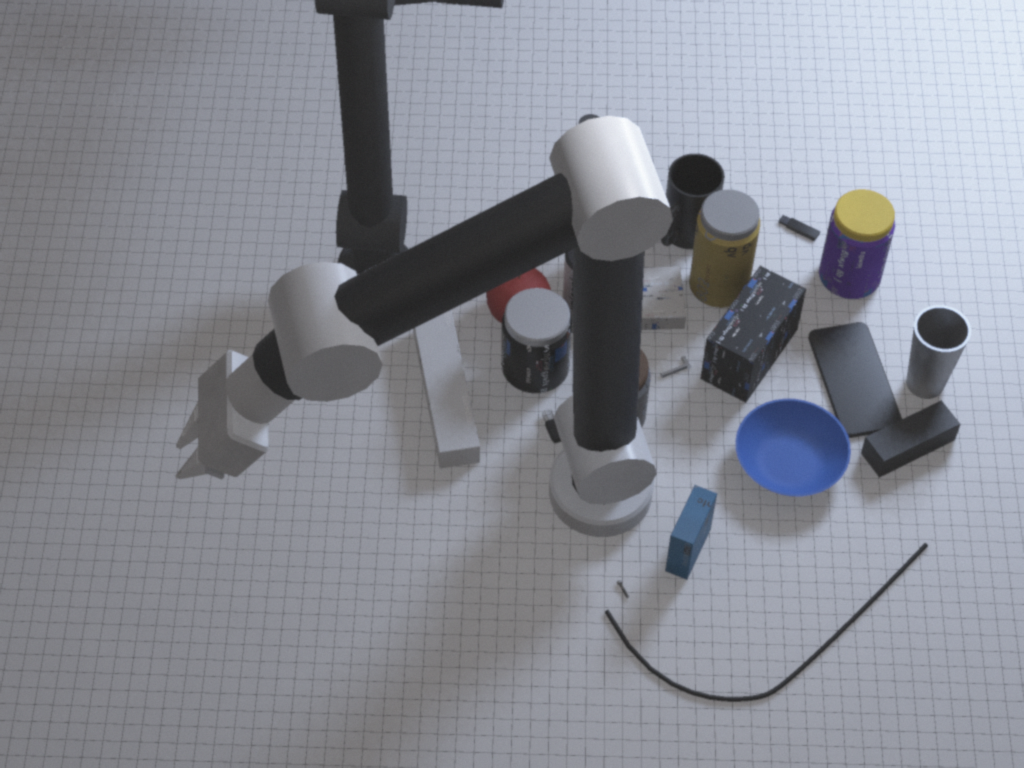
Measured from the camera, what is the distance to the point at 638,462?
7.512 feet

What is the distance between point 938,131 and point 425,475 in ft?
2.798

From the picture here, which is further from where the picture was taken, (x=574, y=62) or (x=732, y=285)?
(x=574, y=62)

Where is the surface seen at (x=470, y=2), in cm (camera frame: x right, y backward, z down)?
(-4.8, -239.8, -44.0)

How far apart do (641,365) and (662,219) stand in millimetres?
490

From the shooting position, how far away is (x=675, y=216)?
2.588 meters

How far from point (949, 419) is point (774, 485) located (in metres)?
0.223

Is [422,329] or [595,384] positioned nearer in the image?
[595,384]

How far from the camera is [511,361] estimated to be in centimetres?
246.4

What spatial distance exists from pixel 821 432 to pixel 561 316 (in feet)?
1.113

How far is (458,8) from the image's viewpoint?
9.374 feet

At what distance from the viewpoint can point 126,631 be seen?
2323 mm

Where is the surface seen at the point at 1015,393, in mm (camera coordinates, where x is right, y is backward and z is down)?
(609, -2513, 11)

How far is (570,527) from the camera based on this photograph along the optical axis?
2397 millimetres

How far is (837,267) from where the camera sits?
254.3 cm

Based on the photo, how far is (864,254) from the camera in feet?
8.221

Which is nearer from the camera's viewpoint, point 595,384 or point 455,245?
point 455,245

